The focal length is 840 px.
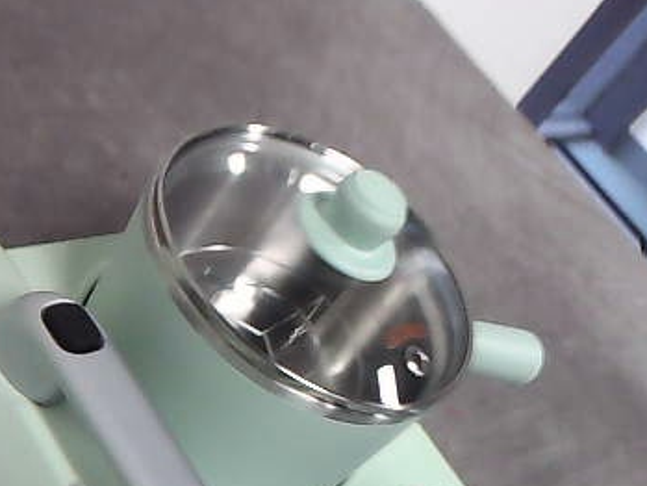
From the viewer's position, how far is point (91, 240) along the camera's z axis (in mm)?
432

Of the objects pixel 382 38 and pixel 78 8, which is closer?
pixel 78 8

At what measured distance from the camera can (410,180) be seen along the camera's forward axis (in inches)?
30.26

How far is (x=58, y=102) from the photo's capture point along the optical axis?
1.894 feet

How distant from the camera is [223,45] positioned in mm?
744

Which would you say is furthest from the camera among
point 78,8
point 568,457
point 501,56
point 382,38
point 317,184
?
point 501,56

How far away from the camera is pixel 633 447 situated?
0.67 m

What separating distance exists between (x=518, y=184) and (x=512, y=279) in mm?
173

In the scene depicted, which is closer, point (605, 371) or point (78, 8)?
point (78, 8)

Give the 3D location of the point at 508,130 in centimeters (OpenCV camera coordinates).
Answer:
(21.4, -12.9, 97.6)

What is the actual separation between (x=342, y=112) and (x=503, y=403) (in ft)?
1.03

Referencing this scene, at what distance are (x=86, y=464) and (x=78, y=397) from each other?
3.2 cm

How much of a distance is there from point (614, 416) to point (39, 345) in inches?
20.93

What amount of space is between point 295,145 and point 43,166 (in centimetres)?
20.3

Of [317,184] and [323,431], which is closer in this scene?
[323,431]

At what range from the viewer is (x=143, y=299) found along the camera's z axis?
33.5 centimetres

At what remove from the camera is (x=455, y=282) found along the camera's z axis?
1.316 ft

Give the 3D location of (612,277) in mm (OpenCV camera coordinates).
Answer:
(303, 35, 866)

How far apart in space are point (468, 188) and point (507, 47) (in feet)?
2.43

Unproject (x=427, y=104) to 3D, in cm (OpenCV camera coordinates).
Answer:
(11.0, -14.5, 89.8)

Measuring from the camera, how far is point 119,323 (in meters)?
0.35

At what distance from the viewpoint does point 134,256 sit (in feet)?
1.13

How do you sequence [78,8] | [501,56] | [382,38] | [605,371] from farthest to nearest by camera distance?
[501,56], [382,38], [605,371], [78,8]
